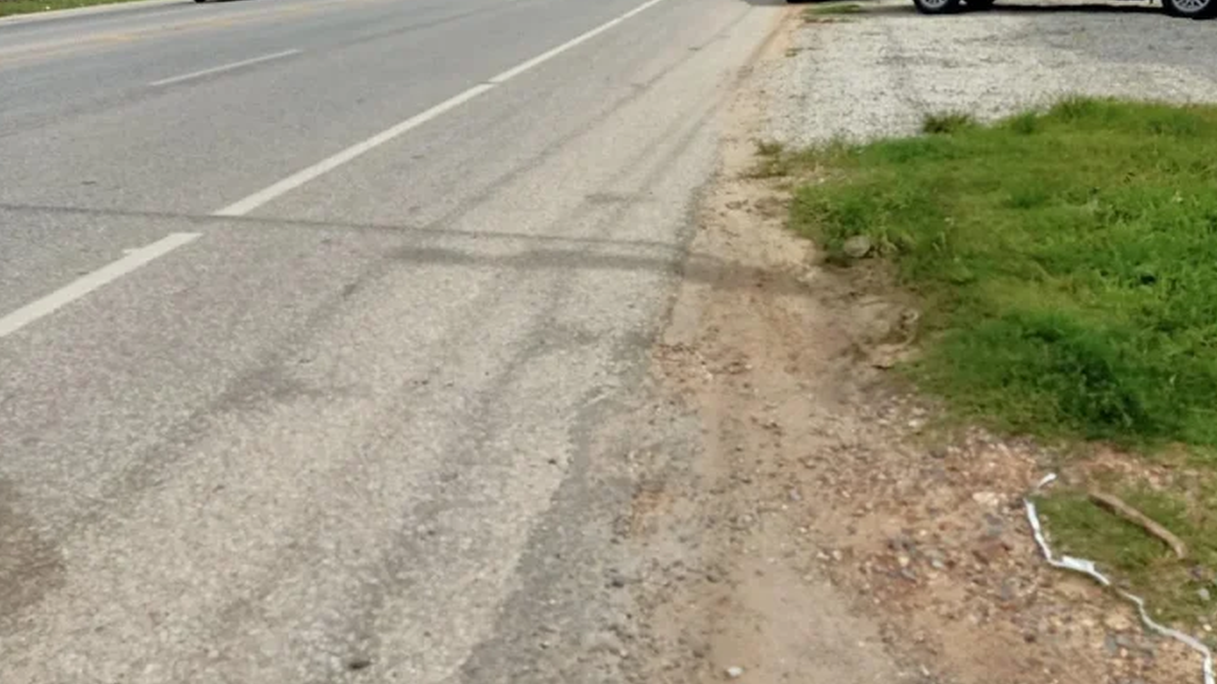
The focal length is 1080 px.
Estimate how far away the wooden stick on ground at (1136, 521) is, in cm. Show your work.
Opposite edges: (1093, 491), (1188, 553)
True span: about 30.2 cm
Span in the image = sqrt((1188 - 1093)^2 + (553 - 491)^2) = 113 px
Distance from the camera = focal length * true span / span in the image = 1080 * 30.2 / 113 = 288.6 cm
